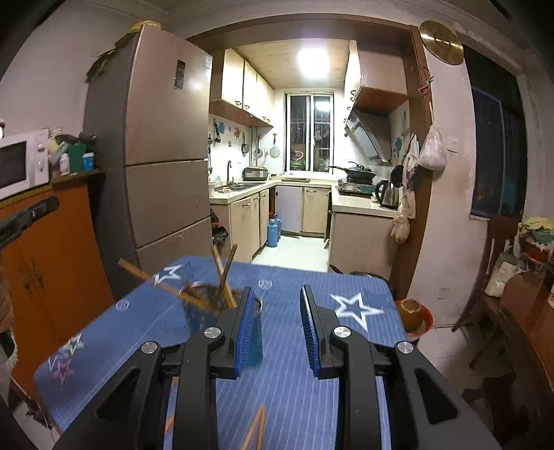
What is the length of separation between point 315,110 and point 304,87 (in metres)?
0.443

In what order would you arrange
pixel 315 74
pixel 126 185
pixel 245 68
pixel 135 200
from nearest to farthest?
pixel 126 185 → pixel 135 200 → pixel 245 68 → pixel 315 74

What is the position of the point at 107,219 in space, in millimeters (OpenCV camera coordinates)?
(-830, -82, 807)

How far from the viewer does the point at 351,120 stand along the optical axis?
204.1 centimetres

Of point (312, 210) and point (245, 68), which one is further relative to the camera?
point (312, 210)

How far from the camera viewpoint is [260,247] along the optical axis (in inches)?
103.34

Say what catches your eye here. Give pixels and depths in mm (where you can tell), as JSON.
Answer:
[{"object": "hob", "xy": [356, 188], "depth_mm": 1891}, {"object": "blue star-print cloth", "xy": [294, 380], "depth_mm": 324}, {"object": "range hood", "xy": [366, 138]}, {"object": "tall fridge", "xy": [162, 145], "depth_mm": 817}, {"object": "sink", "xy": [239, 187]}, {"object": "kitchen", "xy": [305, 193], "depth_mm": 2919}]

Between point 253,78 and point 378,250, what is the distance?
7.780 ft

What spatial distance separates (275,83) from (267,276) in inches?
123.83

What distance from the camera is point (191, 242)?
1131mm

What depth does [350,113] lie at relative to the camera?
1873mm

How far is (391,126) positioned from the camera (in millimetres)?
1648

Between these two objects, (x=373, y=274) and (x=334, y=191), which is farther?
(x=334, y=191)

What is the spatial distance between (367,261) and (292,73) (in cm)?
254.7

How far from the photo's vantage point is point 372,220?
1.413m

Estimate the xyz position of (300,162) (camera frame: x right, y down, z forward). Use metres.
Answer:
(0.401, -1.216, 3.378)

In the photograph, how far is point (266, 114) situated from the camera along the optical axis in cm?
268.5

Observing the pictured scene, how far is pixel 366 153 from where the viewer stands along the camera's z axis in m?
2.280
